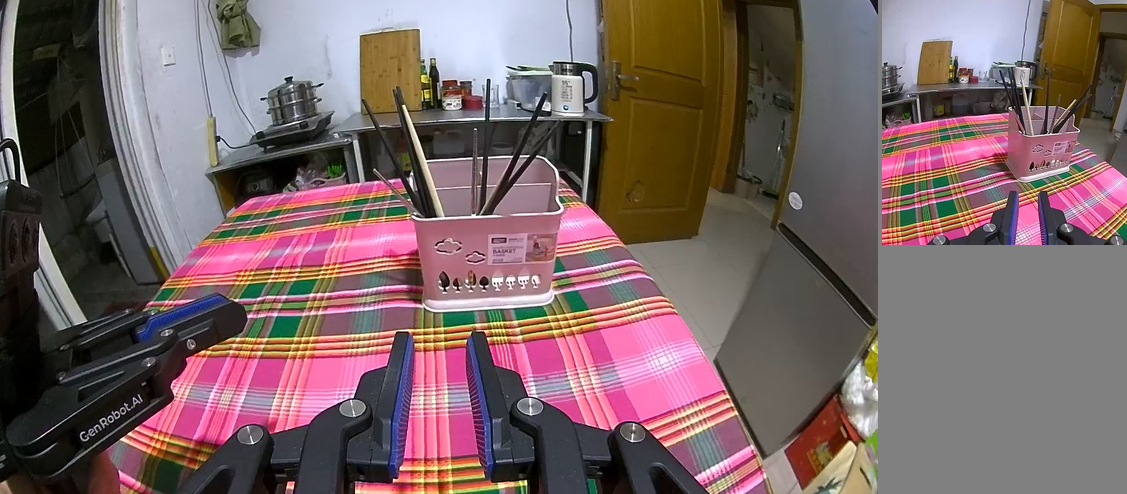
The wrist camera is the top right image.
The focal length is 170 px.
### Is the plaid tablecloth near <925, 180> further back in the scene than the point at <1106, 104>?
No

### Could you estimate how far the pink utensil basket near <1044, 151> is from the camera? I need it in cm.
32.9 centimetres

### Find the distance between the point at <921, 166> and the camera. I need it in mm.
360 millimetres

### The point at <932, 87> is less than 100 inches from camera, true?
Yes

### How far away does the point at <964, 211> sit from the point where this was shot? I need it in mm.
255 millimetres

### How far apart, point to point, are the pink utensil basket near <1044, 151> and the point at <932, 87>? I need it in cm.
127.7 centimetres

